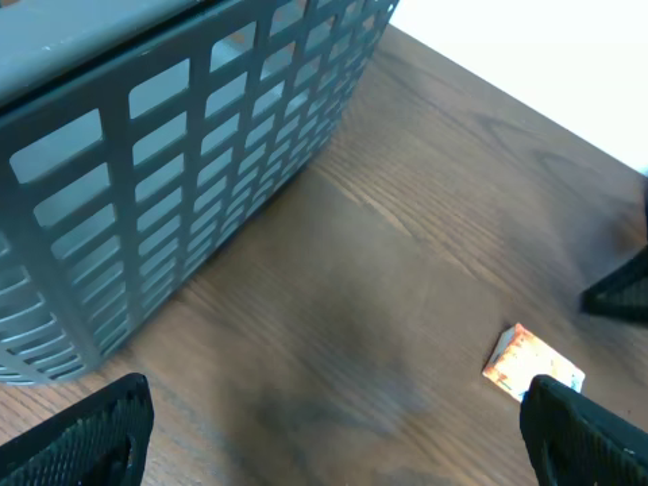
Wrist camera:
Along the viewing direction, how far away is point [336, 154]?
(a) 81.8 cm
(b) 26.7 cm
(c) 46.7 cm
(c) 46.7 cm

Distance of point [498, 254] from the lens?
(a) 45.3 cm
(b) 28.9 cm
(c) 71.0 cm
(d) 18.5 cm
(a) 45.3 cm

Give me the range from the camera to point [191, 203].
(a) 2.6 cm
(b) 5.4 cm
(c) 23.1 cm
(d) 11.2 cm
(c) 23.1 cm

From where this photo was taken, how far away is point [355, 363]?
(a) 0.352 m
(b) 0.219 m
(a) 0.352 m

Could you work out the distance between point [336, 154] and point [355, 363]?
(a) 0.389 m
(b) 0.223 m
(b) 0.223 m

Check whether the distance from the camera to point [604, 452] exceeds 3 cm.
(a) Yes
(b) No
(a) Yes

